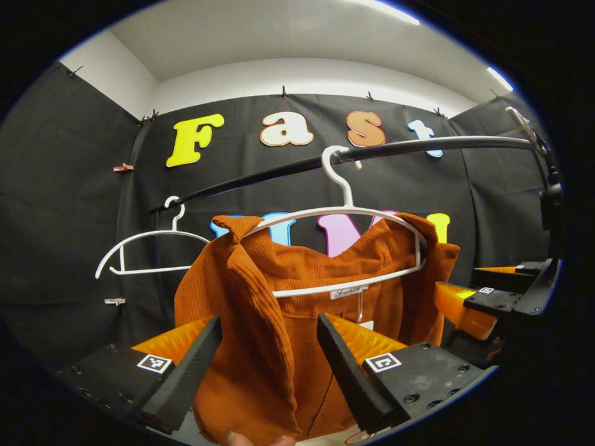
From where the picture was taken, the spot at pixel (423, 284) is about 24.8 centimeters away.
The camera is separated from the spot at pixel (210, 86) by 107.3 centimeters.
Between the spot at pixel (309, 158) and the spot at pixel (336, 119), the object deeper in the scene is the spot at pixel (336, 119).
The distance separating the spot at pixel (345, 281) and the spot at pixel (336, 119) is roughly 98.8 centimeters.
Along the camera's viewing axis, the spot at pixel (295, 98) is 95.0 centimeters out.
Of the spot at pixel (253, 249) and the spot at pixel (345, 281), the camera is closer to the spot at pixel (253, 249).
